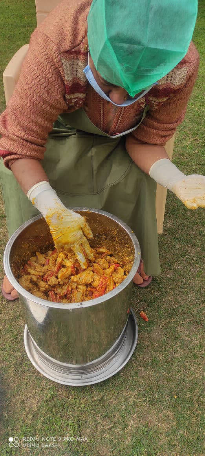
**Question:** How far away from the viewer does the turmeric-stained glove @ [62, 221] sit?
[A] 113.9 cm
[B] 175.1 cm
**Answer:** A

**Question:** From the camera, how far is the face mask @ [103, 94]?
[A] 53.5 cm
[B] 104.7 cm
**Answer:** B

